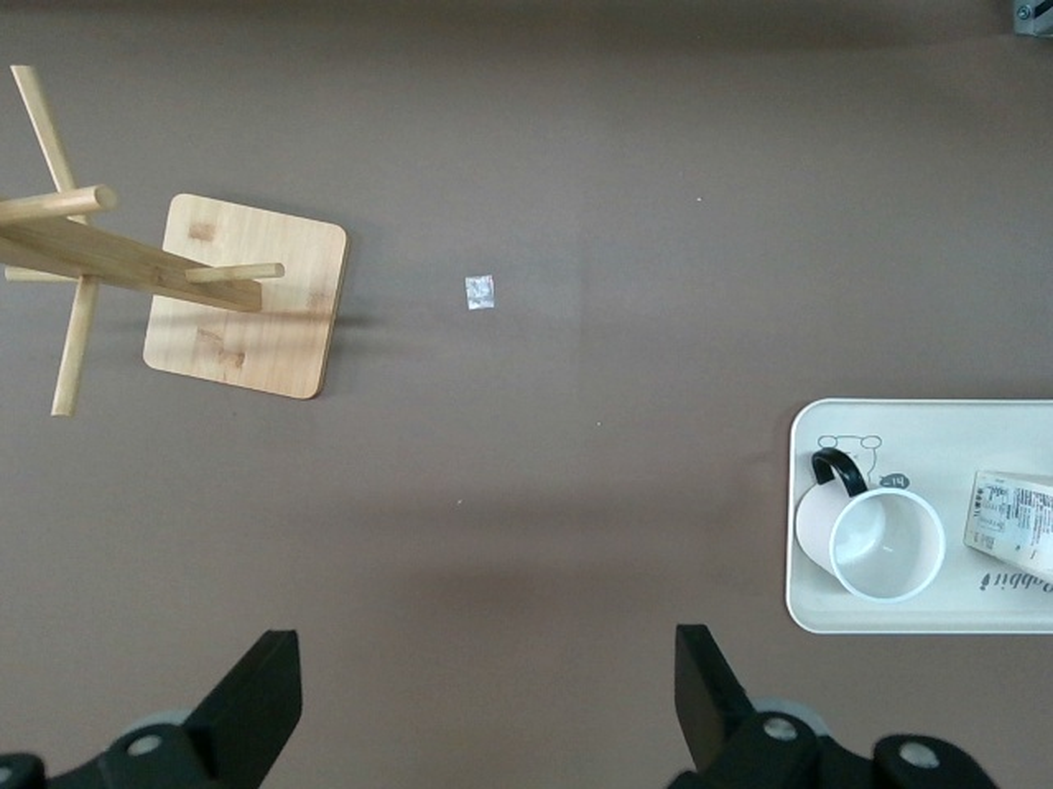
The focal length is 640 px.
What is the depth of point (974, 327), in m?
0.588
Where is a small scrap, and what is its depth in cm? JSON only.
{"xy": [481, 291], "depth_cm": 58.1}
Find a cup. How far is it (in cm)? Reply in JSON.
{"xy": [882, 548], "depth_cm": 58.3}
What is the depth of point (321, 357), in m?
0.574
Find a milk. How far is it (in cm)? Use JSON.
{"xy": [1014, 516], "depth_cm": 55.7}
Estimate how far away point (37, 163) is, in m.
0.571
